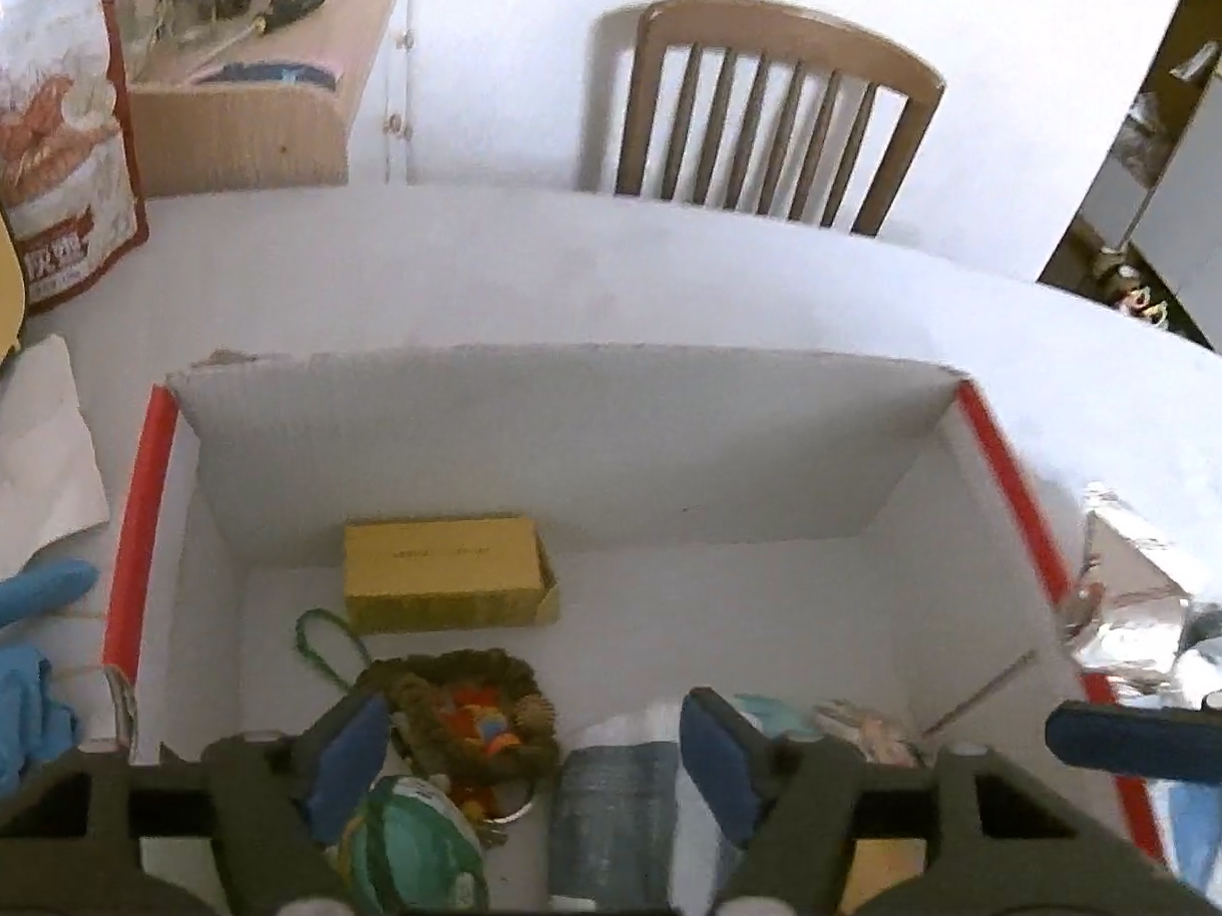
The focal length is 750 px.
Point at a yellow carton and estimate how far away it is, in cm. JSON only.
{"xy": [445, 573], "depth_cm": 25.7}
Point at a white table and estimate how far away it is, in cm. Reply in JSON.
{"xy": [656, 278], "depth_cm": 41.7}
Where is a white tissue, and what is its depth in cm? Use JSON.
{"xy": [44, 458], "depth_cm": 29.7}
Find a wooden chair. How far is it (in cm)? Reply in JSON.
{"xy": [792, 28], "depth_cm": 77.1}
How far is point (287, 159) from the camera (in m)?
0.43
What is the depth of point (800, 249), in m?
0.46
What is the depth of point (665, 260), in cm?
42.8
